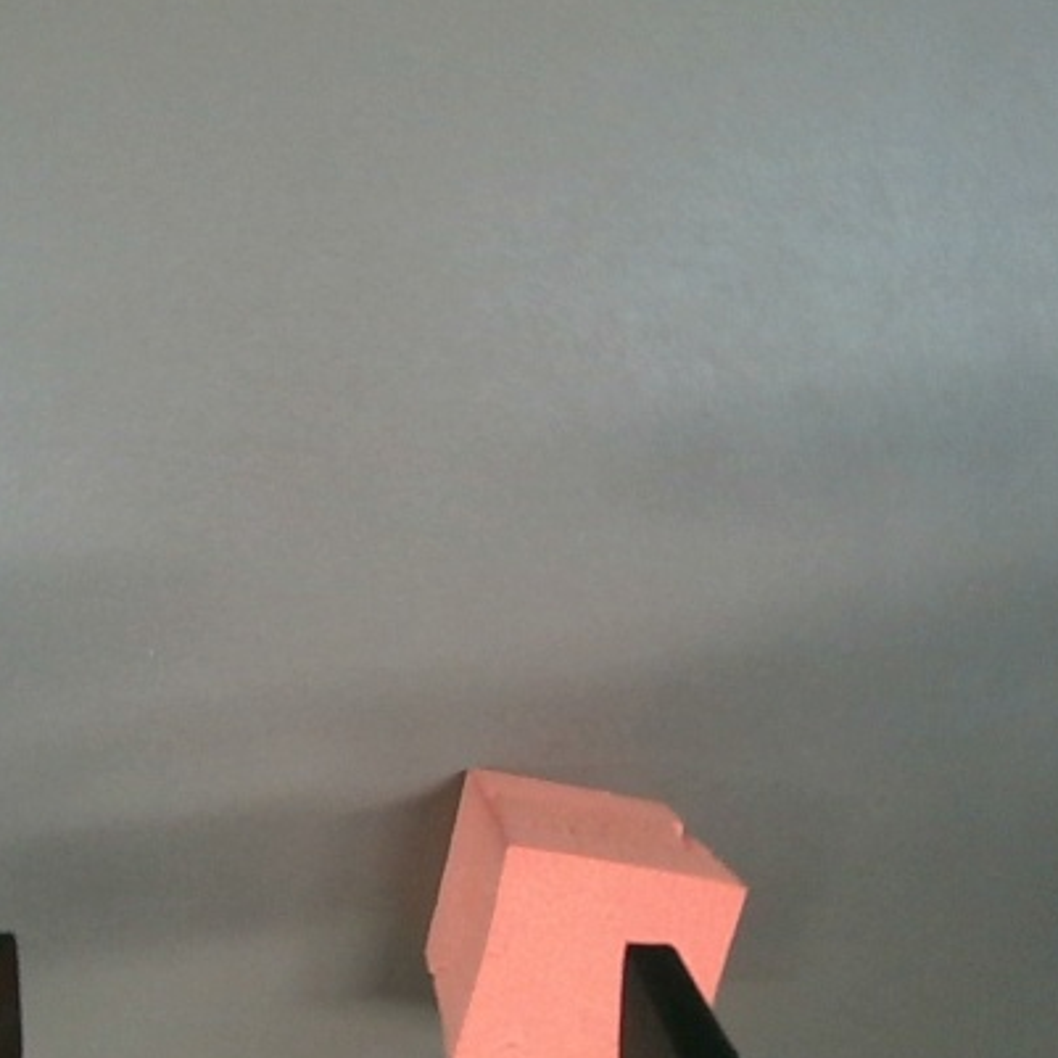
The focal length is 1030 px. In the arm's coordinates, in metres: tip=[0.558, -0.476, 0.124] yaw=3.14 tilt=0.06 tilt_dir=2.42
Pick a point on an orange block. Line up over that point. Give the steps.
Orange block: pixel (563, 877)
Spot straight below the gripper: (330, 774)
Error right in the picture ~ 0.054 m
Error up in the picture ~ -0.009 m
Picture right, in the arm's axes = (cos(yaw), sin(yaw)) = (cos(3.14), sin(3.14)) = (-1.000, 0.002)
Picture up, in the arm's axes = (-sin(yaw), cos(yaw)) = (-0.002, -1.000)
Move = error right * picture right + error up * picture up = 0.054 * (-1.000, 0.002) + (-0.009) * (-0.002, -1.000) = (-0.054, 0.009) m
Goal = tip + move = (0.558, -0.476) + (-0.054, 0.009) = (0.504, -0.467) m
Distance to move = sqrt((-0.054)**2 + 0.009**2) = 0.055 m
Lined up before moving (within 0.02 m)? 0.055 >= 0.02, so no
